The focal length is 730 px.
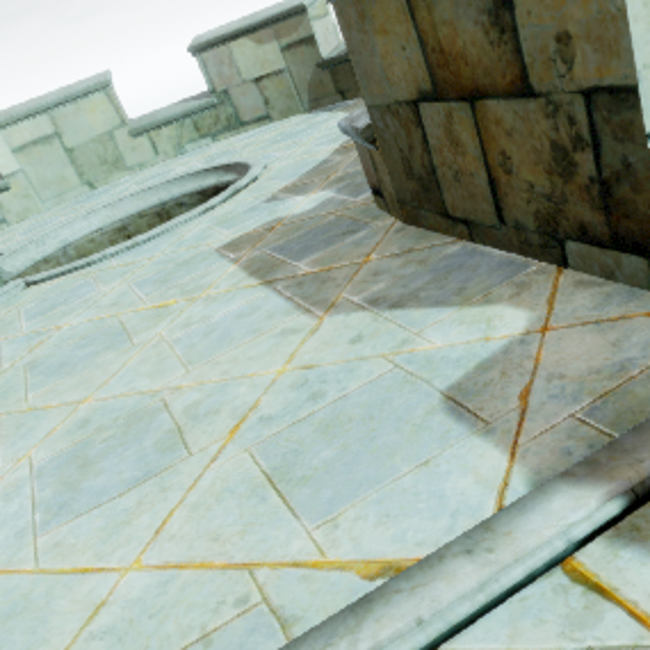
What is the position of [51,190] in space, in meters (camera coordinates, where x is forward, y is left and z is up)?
(12.62, 4.33, 2.07)

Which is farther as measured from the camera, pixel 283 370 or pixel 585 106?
pixel 283 370

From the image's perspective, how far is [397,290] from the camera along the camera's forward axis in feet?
12.4

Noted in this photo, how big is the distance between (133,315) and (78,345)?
0.40 metres

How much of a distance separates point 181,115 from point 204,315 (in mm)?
8846

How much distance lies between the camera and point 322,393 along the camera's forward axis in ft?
9.98

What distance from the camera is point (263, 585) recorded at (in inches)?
81.8

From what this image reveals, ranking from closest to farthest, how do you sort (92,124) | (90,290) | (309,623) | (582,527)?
(582,527), (309,623), (90,290), (92,124)

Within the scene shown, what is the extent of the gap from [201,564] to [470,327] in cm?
149

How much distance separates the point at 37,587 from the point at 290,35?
10.4 meters

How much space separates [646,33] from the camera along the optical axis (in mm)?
2364

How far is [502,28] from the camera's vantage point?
2.95 m

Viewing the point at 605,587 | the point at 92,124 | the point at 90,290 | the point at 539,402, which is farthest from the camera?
the point at 92,124

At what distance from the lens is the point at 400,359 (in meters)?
3.06

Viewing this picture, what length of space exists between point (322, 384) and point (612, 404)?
4.23 feet

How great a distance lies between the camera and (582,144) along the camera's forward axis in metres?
2.79

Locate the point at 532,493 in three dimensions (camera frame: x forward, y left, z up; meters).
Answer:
(1.84, -0.55, -0.45)

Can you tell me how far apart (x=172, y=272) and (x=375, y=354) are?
9.97 feet

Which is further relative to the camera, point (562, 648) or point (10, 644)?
point (10, 644)

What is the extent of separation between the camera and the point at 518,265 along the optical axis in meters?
3.48

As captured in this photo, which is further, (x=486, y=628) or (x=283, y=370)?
(x=283, y=370)

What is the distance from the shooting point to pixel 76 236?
33.3 ft

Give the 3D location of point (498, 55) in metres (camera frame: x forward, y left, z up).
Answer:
(3.06, -0.72, 1.08)
